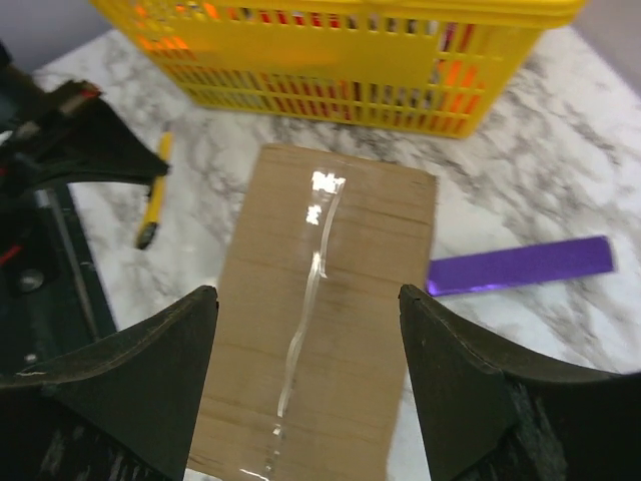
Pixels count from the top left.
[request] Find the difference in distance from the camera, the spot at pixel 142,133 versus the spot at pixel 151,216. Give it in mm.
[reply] ~210 millimeters
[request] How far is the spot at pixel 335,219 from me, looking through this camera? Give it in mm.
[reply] ~298 millimeters
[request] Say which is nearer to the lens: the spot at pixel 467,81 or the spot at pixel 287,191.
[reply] the spot at pixel 287,191
